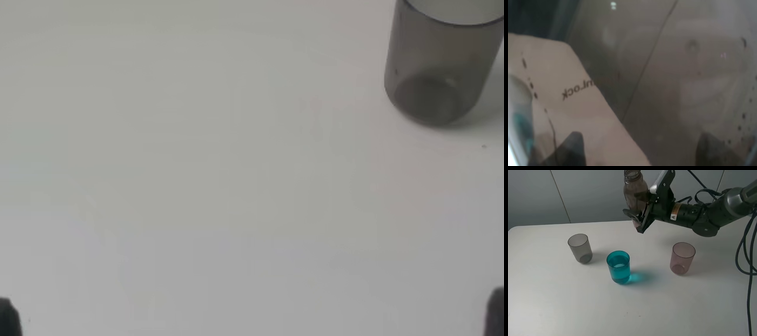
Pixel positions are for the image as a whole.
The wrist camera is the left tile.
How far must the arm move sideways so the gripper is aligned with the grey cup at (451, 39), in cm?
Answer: right 15.5 cm
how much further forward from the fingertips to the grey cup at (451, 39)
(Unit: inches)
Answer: 11.2 in
